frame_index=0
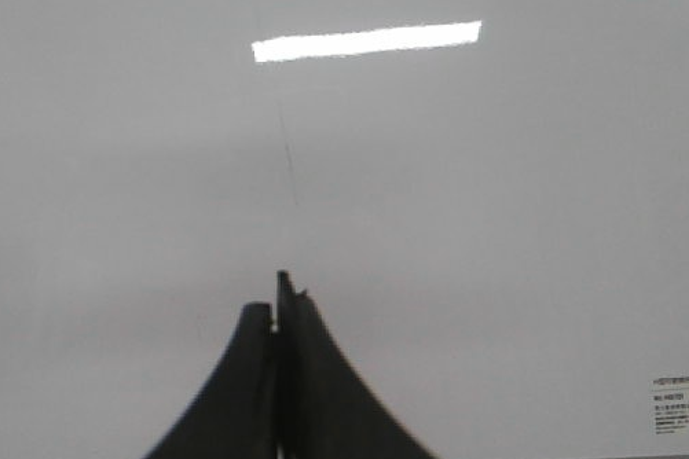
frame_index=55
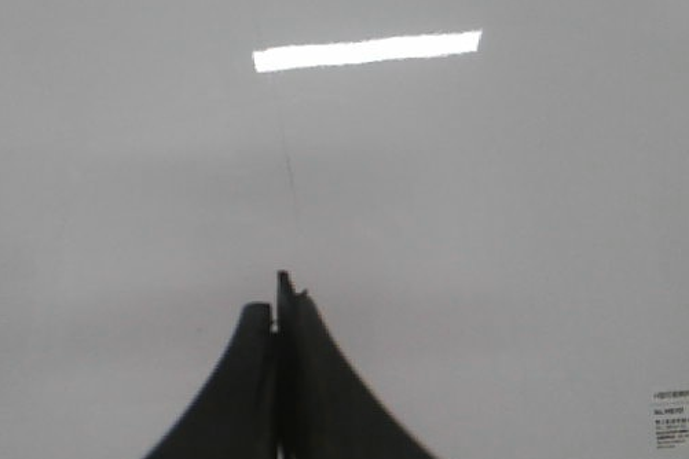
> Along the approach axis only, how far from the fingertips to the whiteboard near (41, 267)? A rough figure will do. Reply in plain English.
The whiteboard near (41, 267): 182 millimetres.
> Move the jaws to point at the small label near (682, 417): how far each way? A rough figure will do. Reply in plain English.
That's 181 millimetres to the right and 141 millimetres down.
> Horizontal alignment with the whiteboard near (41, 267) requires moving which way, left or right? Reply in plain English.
left
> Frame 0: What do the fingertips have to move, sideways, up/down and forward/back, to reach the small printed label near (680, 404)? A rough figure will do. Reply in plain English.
The fingertips need to go 180 millimetres to the right, 137 millimetres down and 153 millimetres forward.
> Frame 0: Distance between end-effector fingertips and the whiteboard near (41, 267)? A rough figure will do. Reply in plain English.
The whiteboard near (41, 267) is 229 millimetres away.
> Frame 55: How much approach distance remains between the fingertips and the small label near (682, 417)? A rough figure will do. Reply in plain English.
About 150 millimetres.
